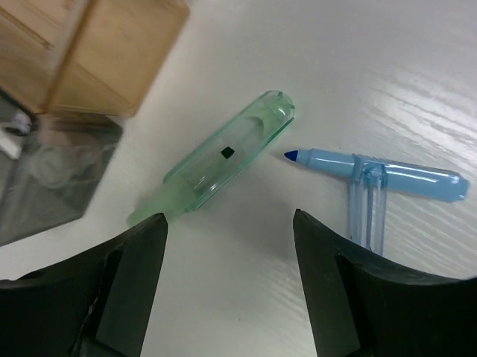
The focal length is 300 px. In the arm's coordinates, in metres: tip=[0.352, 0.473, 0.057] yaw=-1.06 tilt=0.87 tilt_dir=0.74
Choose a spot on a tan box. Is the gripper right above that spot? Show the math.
Tan box: at (90, 56)
Going straight down, the gripper lands at: (241, 212)
Offset right in the picture ≈ -0.050 m
Offset up in the picture ≈ 0.074 m
Picture right, in the arm's axes = (cos(yaw), sin(yaw)) = (cos(-1.06), sin(-1.06)) = (0.489, -0.872)
Picture up, in the arm's axes = (-sin(yaw), cos(yaw)) = (0.872, 0.489)
Move = offset right × picture right + offset up × picture up = -0.050 × (0.489, -0.872) + 0.074 × (0.872, 0.489) = (0.040, 0.080) m
New position = tip + move = (0.352, 0.473) + (0.040, 0.080) = (0.392, 0.553) m
Length of the move = √(0.040² + 0.080²) = 0.089 m
Lined up (within 0.02 m)? 0.089 ≥ 0.02, so no
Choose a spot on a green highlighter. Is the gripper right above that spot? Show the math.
Green highlighter: at (218, 160)
Going straight down, the gripper lands at: (241, 212)
Offset right in the picture ≈ -0.014 m
Offset up in the picture ≈ 0.031 m
Picture right, in the arm's axes = (cos(yaw), sin(yaw)) = (cos(-1.06), sin(-1.06)) = (0.489, -0.872)
Picture up, in the arm's axes = (-sin(yaw), cos(yaw)) = (0.872, 0.489)
Move = offset right × picture right + offset up × picture up = -0.014 × (0.489, -0.872) + 0.031 × (0.872, 0.489) = (0.020, 0.027) m
New position = tip + move = (0.352, 0.473) + (0.020, 0.027) = (0.372, 0.500) m
Length of the move = √(0.020² + 0.027²) = 0.034 m
Lined up (within 0.02 m)? 0.034 ≥ 0.02, so no
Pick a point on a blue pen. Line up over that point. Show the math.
Blue pen: at (371, 175)
Going straight down, the gripper lands at: (241, 212)
Offset right in the picture ≈ 0.067 m
Offset up in the picture ≈ 0.022 m
Picture right, in the arm's axes = (cos(yaw), sin(yaw)) = (cos(-1.06), sin(-1.06)) = (0.489, -0.872)
Picture up, in the arm's axes = (-sin(yaw), cos(yaw)) = (0.872, 0.489)
Move = offset right × picture right + offset up × picture up = 0.067 × (0.489, -0.872) + 0.022 × (0.872, 0.489) = (0.052, -0.048) m
New position = tip + move = (0.352, 0.473) + (0.052, -0.048) = (0.404, 0.425) m
Length of the move = √(0.052² + (-0.048)²) = 0.071 m
Lined up before the move (within 0.02 m)? 0.071 ≥ 0.02, so no
